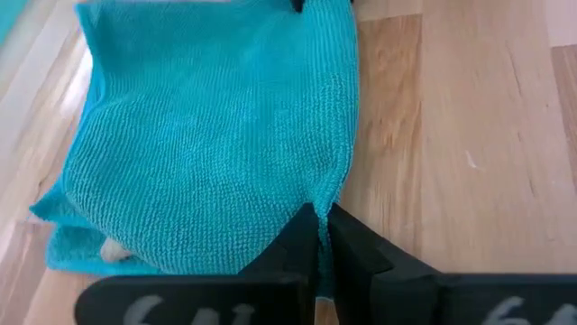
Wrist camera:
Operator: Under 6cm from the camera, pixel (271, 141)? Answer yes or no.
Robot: no
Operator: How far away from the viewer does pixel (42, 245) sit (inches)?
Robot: The camera is 5.8in from pixel (42, 245).
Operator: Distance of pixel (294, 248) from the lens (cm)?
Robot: Somewhere near 6.9cm.
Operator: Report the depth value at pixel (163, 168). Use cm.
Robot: About 12.7cm from the camera.
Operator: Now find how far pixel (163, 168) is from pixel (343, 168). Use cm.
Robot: I'd say 7.8cm.
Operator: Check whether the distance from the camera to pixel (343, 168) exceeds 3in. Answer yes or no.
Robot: yes
